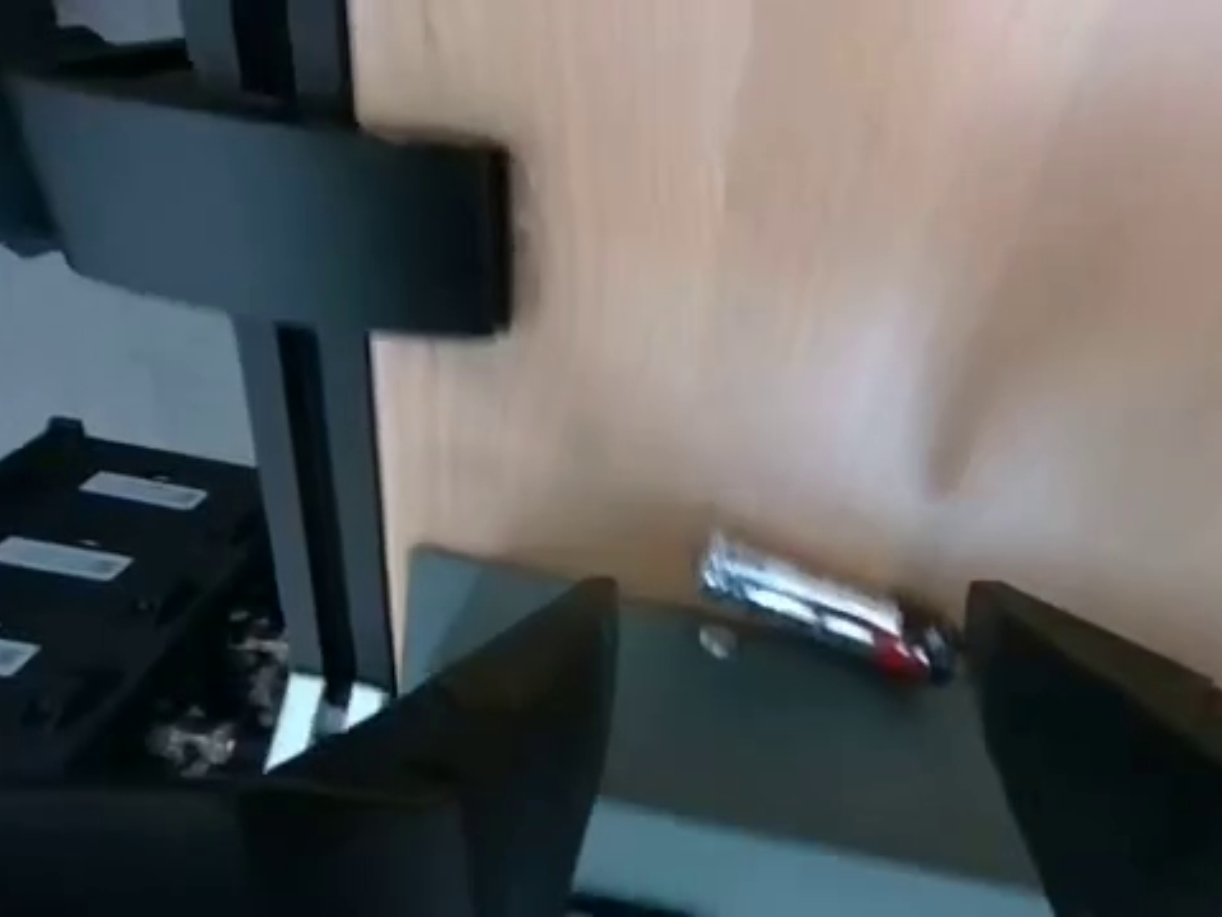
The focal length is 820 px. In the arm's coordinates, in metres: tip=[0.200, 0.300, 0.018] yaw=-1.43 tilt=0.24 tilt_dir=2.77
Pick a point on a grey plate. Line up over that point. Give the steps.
Grey plate: pixel (742, 790)
Spot straight below the gripper: (803, 539)
Offset right in the image ≈ -0.006 m
Offset up in the image ≈ -0.024 m
Image right, in the arm's axes = (cos(yaw), sin(yaw)) = (cos(-1.43), sin(-1.43)) = (0.140, -0.990)
Image up, in the arm's axes = (-sin(yaw), cos(yaw)) = (0.990, 0.140)
Move = offset right × image right + offset up × image up = -0.006 × (0.140, -0.990) + (-0.024) × (0.990, 0.140) = (-0.025, 0.003) m
Goal = tip + move = (0.200, 0.300) + (-0.025, 0.003) = (0.175, 0.303) m
Length of the move = √((-0.025)² + 0.003²) = 0.025 m
Lined up before moving (within 0.02 m)? 0.025 ≥ 0.02, so no
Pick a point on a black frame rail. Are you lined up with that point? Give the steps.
Black frame rail: pixel (322, 383)
Spot straight below the gripper: (803, 539)
Offset right in the image ≈ -0.067 m
Offset up in the image ≈ 0.024 m
Image right, in the arm's axes = (cos(yaw), sin(yaw)) = (cos(-1.43), sin(-1.43)) = (0.140, -0.990)
Image up, in the arm's axes = (-sin(yaw), cos(yaw)) = (0.990, 0.140)
Move = offset right × image right + offset up × image up = -0.067 × (0.140, -0.990) + 0.024 × (0.990, 0.140) = (0.014, 0.070) m
Goal = tip + move = (0.200, 0.300) + (0.014, 0.070) = (0.214, 0.370) m
Length of the move = √(0.014² + 0.070²) = 0.071 m
Lined up (within 0.02 m)? 0.071 ≥ 0.02, so no
